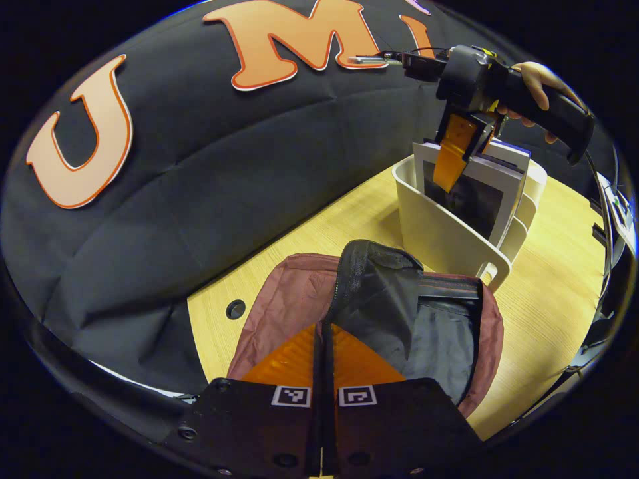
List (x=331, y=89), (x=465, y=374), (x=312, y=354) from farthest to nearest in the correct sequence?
(x=331, y=89) → (x=465, y=374) → (x=312, y=354)

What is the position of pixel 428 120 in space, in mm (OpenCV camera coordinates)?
(367, -454, 541)

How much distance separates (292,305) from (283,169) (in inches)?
11.88

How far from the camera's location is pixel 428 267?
1.289ft

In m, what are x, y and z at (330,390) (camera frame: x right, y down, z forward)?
(0.005, 0.072, 0.068)

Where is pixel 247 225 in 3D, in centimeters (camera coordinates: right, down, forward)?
(-16.1, -3.7, 45.5)

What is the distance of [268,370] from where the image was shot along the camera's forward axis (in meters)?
0.081

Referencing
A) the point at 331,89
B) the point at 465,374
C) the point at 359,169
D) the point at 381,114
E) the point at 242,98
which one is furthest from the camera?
the point at 359,169

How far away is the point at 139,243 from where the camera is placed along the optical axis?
31.6 centimetres

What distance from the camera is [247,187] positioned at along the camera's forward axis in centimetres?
39.6

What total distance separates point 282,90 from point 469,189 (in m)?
0.354

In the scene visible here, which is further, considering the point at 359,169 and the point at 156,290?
the point at 359,169

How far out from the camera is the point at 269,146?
1.191 ft

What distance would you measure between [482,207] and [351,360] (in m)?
0.266

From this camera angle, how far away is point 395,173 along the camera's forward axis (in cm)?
30.9

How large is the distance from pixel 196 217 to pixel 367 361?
406mm

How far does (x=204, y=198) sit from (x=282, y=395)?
39.3cm

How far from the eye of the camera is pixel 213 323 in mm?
418

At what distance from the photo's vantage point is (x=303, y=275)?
0.334 metres

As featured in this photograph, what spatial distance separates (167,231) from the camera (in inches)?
13.62

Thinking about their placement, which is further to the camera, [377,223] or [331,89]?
[377,223]

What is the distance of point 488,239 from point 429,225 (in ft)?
0.336

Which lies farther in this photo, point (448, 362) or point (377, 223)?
point (377, 223)
